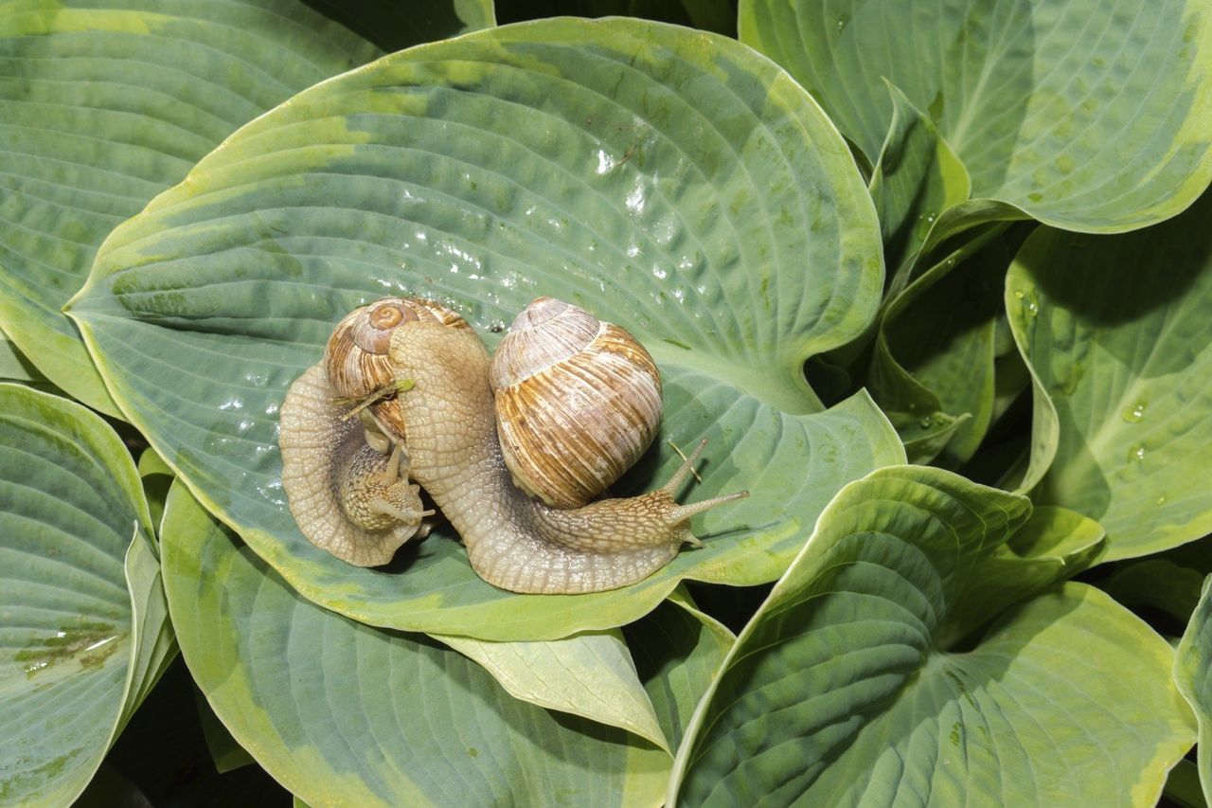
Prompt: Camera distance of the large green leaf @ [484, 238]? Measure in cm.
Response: 28.0 centimeters

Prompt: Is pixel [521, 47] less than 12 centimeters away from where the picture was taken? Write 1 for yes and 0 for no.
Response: 0

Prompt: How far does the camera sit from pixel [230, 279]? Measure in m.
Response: 0.264 meters

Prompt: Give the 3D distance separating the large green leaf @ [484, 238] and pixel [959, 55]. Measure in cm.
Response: 11.3 centimeters

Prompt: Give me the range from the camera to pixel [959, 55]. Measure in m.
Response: 0.302 meters

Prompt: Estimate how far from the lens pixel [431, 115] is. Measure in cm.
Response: 27.2 centimeters

